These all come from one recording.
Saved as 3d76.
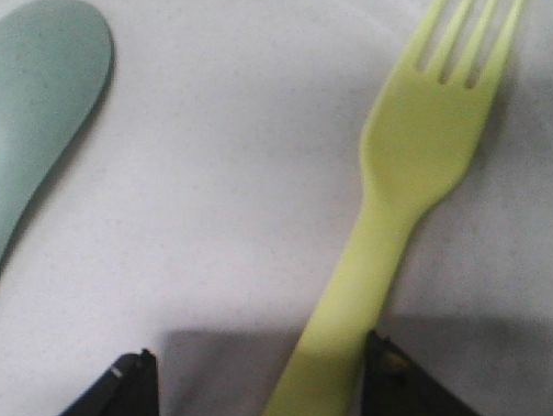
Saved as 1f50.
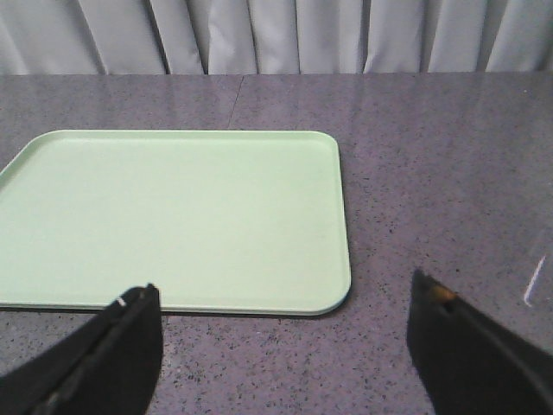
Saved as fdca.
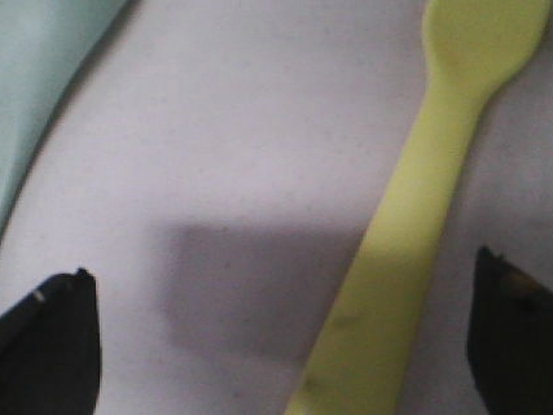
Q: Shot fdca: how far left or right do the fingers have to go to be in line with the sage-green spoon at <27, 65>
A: left: 5.9 centimeters
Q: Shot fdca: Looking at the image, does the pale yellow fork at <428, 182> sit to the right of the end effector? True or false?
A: true
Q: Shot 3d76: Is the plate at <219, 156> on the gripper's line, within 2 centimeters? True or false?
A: false
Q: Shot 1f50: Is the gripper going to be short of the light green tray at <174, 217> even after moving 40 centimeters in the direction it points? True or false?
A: false
